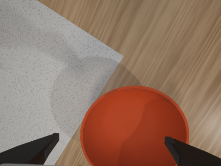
The bowl @ [132, 128] — depth? [mm] Roughly is fine. Leave out the unit.

216

For the log: distance between the point at [171, 105] and the point at [193, 90]? [mm] Roughly is fine. Leave out the unit.

62

How far off is the point at [190, 73] from whoever took this picture? [mm] Roughly is fine. Leave out the unit.

203

Compute the norm of the vector from the bowl @ [132, 128] to the point at [190, 73]. [mm] Roughly is fine. Leave out the unit.

116

